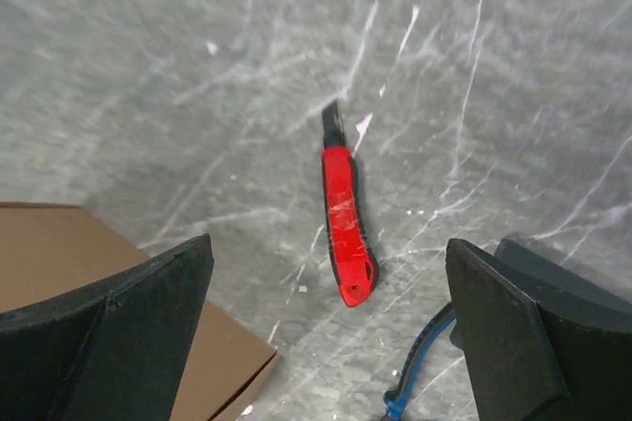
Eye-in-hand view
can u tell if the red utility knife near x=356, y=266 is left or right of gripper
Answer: right
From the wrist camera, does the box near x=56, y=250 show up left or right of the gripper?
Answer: left
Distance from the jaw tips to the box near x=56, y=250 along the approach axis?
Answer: 94 mm
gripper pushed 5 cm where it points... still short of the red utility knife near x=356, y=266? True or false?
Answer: true
